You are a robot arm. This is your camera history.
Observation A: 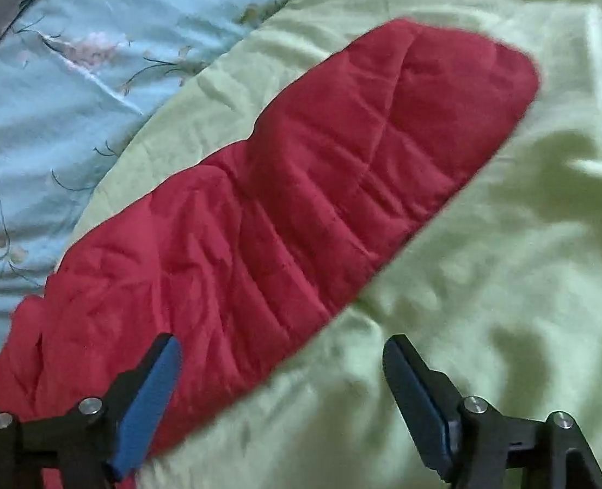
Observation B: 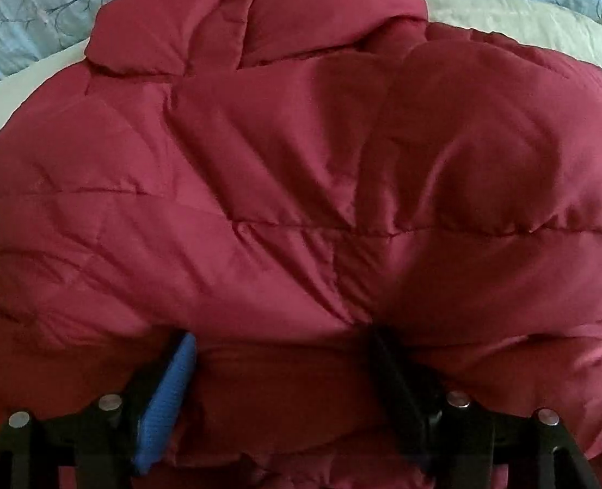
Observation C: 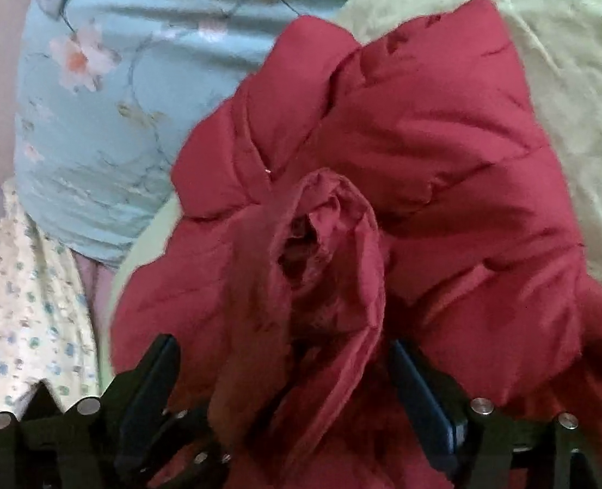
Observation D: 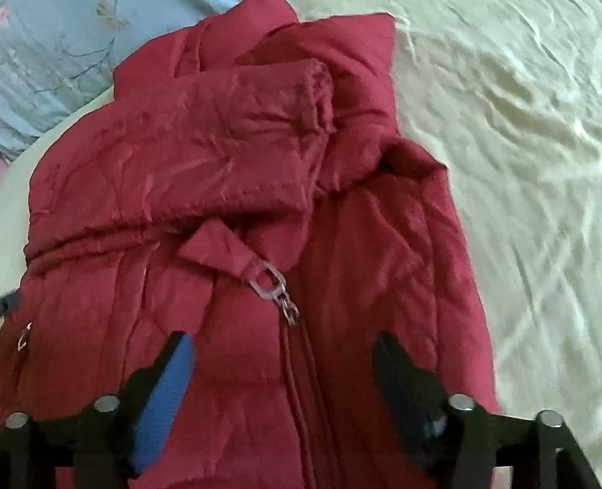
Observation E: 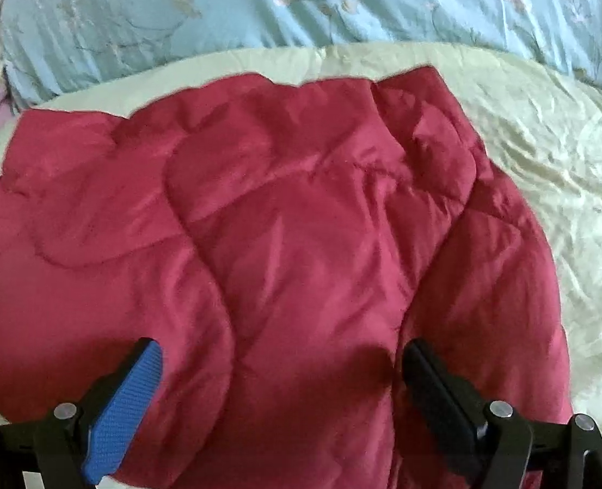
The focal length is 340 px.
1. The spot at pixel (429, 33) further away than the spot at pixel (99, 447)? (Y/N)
Y
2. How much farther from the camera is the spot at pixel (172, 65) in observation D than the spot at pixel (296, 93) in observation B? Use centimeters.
23.4 centimeters
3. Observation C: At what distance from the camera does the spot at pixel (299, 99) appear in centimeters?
23.8 centimeters
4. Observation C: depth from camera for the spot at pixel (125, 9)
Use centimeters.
25.7 centimeters
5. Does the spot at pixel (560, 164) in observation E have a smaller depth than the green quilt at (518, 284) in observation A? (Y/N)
N
